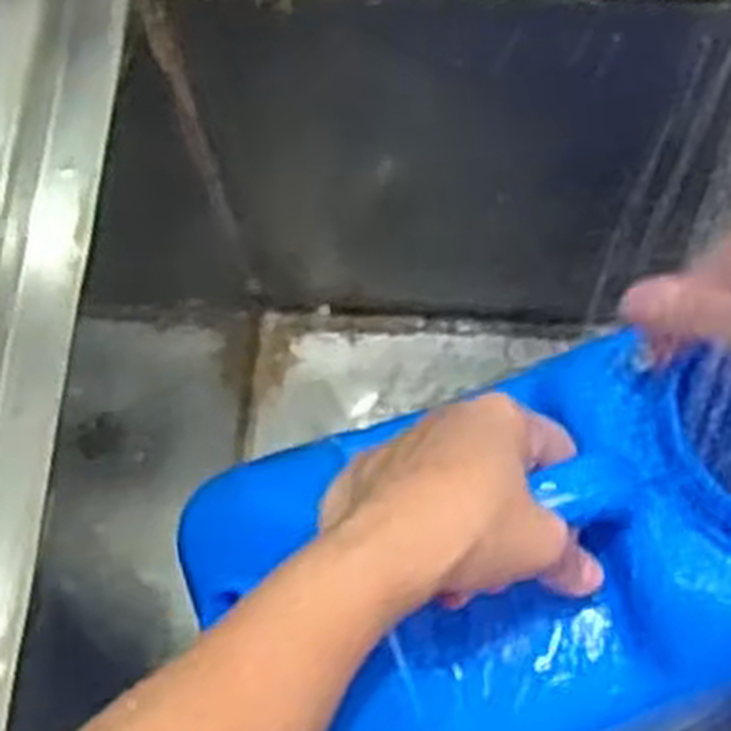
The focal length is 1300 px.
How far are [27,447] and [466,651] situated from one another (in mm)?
205

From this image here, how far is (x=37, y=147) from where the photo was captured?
0.615 m

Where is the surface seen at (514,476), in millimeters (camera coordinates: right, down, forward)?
(54, 40, 462)

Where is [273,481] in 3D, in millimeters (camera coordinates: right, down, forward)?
(-38, 49, 555)

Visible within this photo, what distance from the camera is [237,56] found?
3.526ft

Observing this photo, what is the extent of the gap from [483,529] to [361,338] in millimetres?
548

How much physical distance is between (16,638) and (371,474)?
164 millimetres

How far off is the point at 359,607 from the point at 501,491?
6.9cm

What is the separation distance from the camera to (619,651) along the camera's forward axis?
0.532 m

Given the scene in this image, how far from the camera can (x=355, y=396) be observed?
98.0 cm

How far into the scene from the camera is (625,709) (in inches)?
21.09

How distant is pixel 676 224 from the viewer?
2.470ft

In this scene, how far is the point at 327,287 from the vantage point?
3.283 feet

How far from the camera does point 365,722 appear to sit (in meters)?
0.502

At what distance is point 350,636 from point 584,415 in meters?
0.178

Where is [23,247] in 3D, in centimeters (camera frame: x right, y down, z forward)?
(-14.8, -5.1, 59.6)

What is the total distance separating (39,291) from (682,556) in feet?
0.987

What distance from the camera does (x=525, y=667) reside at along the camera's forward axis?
53.4cm
